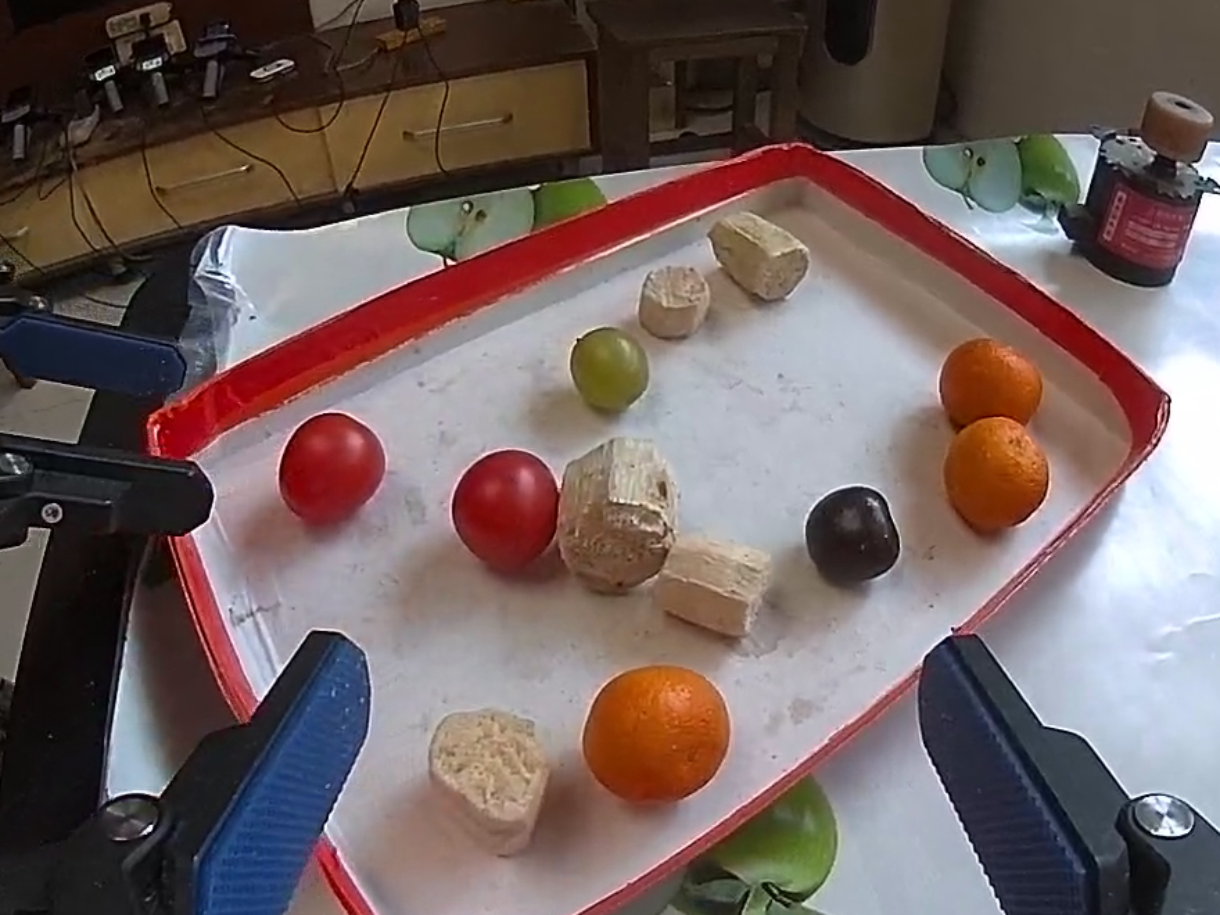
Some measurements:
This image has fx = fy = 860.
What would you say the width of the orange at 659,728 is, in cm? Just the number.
3.4
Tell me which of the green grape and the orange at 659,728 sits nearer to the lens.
orange
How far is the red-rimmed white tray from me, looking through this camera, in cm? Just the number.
29.9
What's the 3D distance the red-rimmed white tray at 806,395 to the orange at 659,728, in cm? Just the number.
15.0
